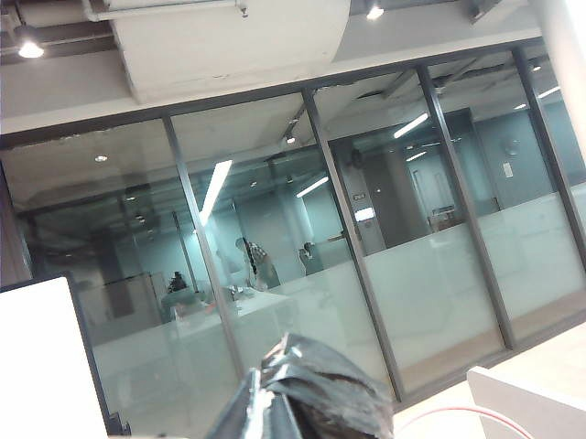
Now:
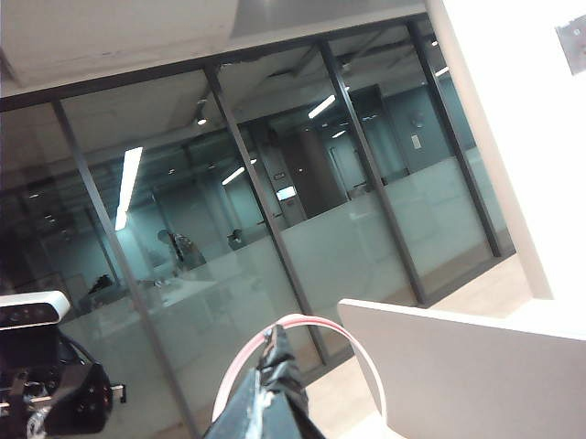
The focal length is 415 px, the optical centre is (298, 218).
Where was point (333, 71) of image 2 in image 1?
[430, 94]
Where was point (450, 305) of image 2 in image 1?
[544, 356]
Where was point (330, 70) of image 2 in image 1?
[426, 94]
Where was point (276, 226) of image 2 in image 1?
[359, 252]
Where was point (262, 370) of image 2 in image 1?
on the gripper
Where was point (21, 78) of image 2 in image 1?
[140, 96]
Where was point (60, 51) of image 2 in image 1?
[178, 73]
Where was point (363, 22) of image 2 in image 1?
[466, 47]
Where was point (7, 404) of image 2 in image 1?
out of view
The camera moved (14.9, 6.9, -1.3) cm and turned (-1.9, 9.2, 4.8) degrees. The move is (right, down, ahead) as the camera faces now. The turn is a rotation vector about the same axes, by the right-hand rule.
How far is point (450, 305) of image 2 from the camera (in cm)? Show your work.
In image 1: (544, 356)
Lens distortion: small
With the camera's turn undone = (544, 356) rotated by (1.9, -9.2, -4.8) degrees = (468, 314)
Parallax in x = 468 - 450 = 18 px
Pixels from centre = 468 - 298 = 170 px
Depth = (focal length · move right - pixels from centre · move ahead) / parallax = (415 · 14.9 - 170 · (-1.3)) / 18 = (6183.5 - (-221)) / 18 = 6404.5 / 18 = 355.8 cm
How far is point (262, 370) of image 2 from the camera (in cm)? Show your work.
In image 1: it moves with the camera, so can't triangulate
Depth by eye ≈ 9.6 cm
